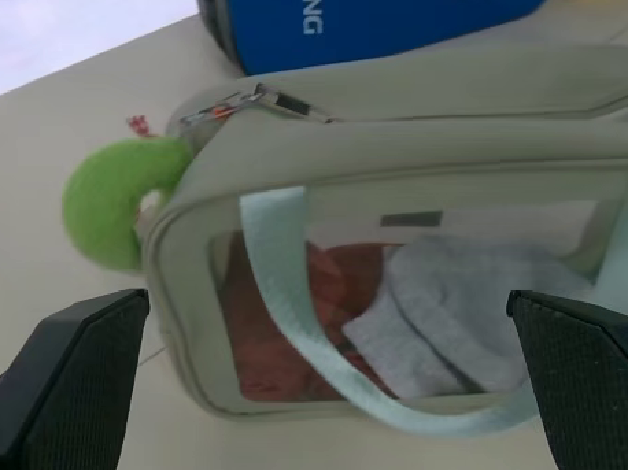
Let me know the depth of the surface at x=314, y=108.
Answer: approx. 21.8cm
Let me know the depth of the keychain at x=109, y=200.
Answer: approx. 19.7cm
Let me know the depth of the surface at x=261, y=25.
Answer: approx. 48.1cm
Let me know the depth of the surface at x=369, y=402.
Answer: approx. 23.9cm
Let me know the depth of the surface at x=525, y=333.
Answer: approx. 9.8cm
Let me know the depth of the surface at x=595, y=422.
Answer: approx. 7.6cm
